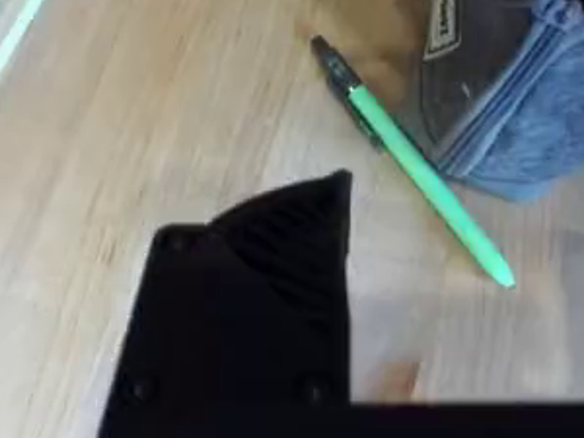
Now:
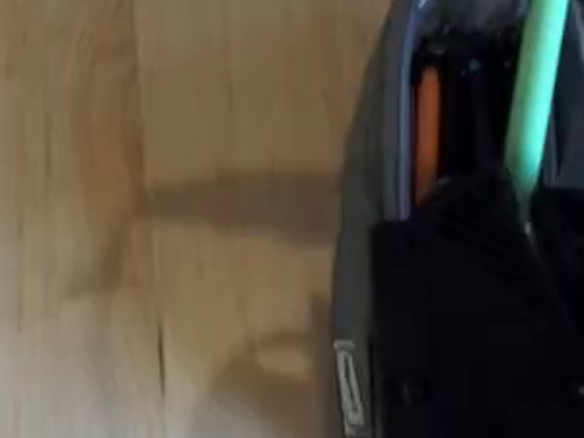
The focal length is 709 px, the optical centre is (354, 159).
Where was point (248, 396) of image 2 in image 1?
[392, 23]
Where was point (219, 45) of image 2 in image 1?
out of view
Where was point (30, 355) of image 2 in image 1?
out of view
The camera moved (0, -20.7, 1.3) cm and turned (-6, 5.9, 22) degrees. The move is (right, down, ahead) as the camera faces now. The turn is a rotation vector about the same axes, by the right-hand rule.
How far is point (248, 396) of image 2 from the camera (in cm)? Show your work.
Match in image 1: (392, 23)
Lens distortion: small
With the camera's turn undone = (392, 23) rotated by (6, -5.9, -22) degrees = (251, -45)
Parallax in y = -45 - 396 = -441 px
Pixels from centre = -45 - 159 = -204 px
Depth = (focal length * move down - pixels from centre * move ahead) / parallax = (709 * (-20.7) - (-204) * 1.3) / (-441) = (-14676.3 - (-265.2)) / (-441) = -14411.1 / (-441) = 32.7 cm
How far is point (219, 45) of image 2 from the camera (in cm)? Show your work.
Match in image 1: out of view, so can't triangulate
Depth by eye: about 36.0 cm
